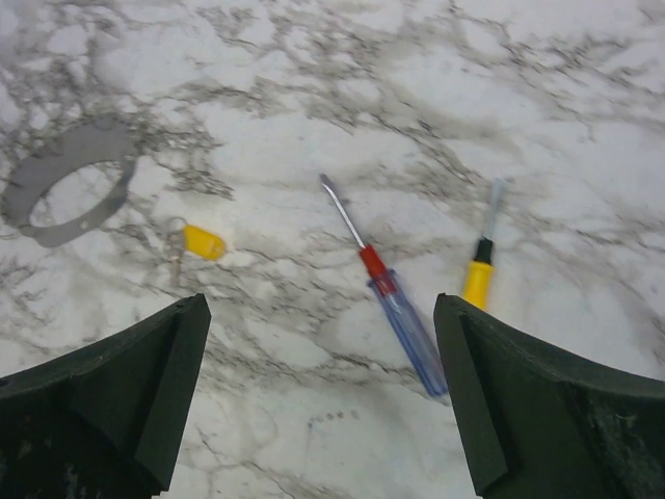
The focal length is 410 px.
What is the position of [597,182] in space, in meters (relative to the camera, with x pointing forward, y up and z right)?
(0.303, 0.053, 0.197)

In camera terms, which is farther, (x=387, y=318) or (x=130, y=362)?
(x=387, y=318)

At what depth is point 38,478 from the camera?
2.64 inches

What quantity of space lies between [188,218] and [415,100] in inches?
8.92

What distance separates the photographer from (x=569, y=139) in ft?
1.030

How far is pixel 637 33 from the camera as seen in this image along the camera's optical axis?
0.320 metres

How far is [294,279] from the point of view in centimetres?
33.8

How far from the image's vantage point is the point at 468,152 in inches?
12.94

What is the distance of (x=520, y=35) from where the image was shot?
13.40 inches

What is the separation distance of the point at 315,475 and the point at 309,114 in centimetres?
29.8

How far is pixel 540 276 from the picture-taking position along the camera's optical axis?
298 mm

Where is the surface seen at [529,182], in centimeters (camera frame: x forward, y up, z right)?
(31.4, 5.4, 15.0)

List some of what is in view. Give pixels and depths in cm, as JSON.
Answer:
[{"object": "yellow handle", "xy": [477, 283], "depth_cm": 29.2}]

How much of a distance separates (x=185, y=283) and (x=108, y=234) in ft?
0.326

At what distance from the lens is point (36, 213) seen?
41.0 centimetres

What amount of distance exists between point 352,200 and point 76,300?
0.903 feet

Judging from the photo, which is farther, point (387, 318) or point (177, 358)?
point (387, 318)

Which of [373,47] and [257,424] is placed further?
[373,47]
